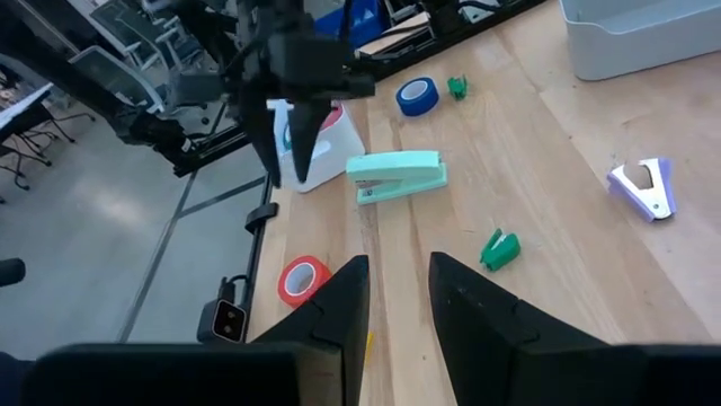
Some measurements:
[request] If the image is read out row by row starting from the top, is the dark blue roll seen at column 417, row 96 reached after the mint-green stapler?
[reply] No.
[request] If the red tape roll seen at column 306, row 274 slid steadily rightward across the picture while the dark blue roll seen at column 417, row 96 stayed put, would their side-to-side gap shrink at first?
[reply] Yes.
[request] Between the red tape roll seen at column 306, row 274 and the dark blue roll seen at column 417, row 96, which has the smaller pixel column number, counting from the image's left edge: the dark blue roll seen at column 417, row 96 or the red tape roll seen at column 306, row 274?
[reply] The red tape roll.
